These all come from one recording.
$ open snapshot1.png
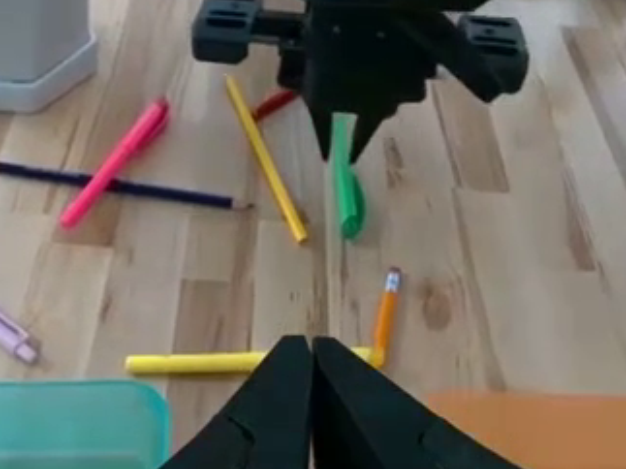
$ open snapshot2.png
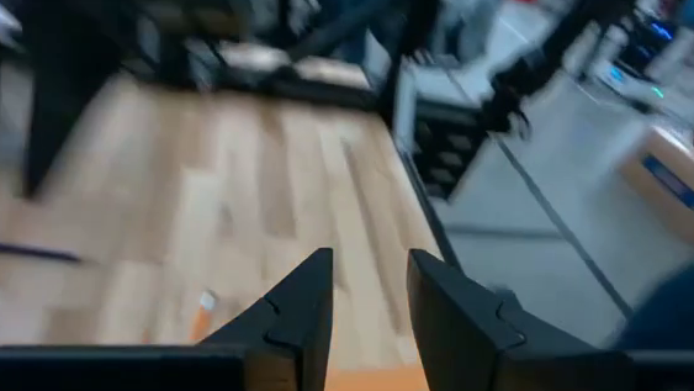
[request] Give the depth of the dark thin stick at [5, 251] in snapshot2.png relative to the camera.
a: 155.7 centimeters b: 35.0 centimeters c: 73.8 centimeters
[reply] b
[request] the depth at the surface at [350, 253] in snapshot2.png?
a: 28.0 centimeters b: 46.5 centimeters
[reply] b
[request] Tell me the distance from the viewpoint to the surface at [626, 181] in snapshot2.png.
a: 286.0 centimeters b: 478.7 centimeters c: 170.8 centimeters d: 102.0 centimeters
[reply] a
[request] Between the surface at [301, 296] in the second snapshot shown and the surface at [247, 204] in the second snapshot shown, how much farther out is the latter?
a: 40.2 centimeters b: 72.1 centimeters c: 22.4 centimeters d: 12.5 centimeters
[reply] a
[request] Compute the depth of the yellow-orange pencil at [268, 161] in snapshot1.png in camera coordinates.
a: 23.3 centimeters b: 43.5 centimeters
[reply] b
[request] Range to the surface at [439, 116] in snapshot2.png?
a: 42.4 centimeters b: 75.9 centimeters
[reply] b
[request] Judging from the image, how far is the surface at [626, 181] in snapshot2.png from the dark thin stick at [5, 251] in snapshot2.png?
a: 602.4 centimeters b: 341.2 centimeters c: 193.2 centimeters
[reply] b
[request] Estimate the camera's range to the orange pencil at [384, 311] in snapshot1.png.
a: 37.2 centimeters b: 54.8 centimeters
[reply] a
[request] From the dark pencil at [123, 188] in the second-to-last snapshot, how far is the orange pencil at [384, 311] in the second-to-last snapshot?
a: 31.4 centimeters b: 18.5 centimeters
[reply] b
